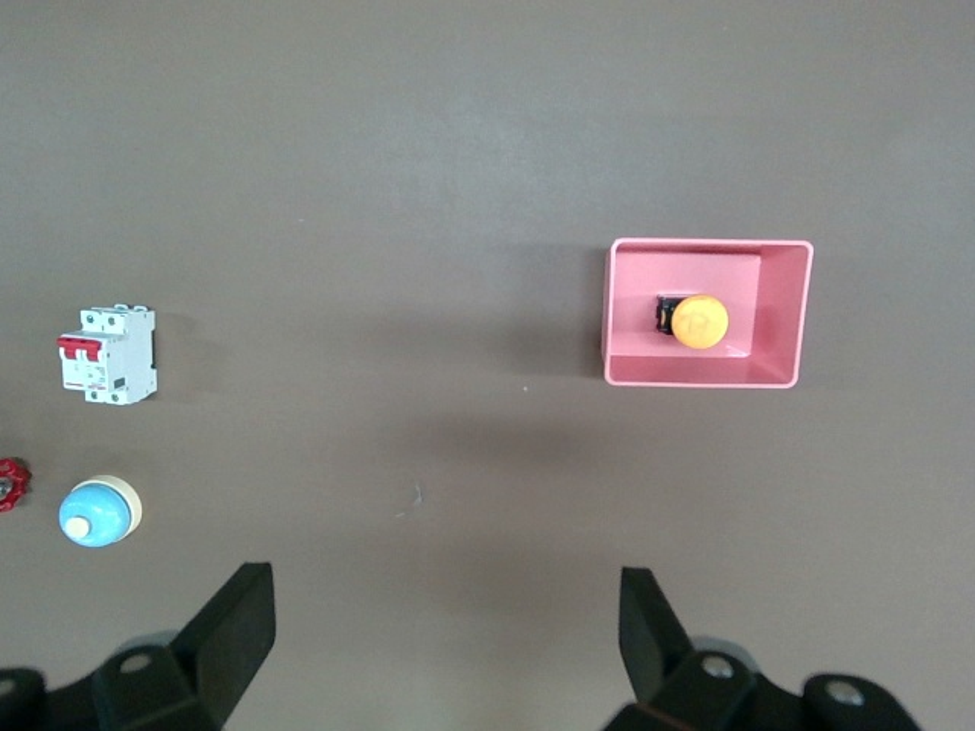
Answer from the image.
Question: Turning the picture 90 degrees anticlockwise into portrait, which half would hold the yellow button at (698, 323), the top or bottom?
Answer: Top.

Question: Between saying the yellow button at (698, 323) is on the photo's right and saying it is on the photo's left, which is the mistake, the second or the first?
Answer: The second.

